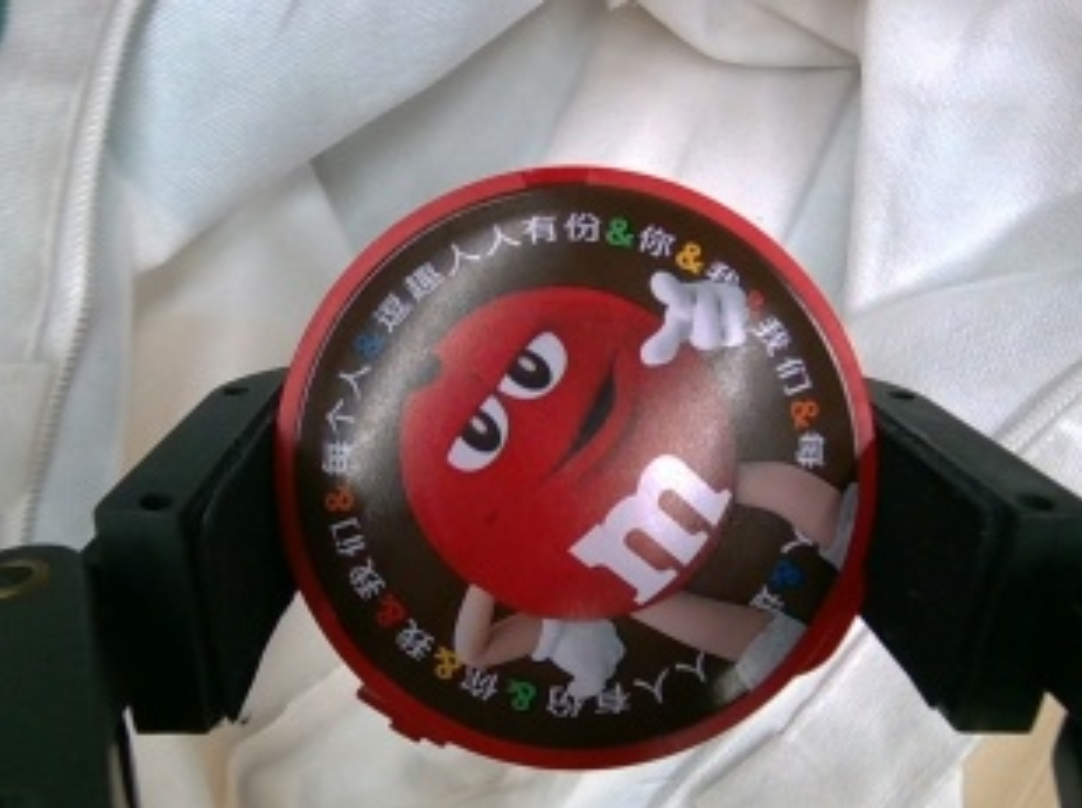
To fit around the round red candy tin at (576, 442), the fingers should spread 57 mm.
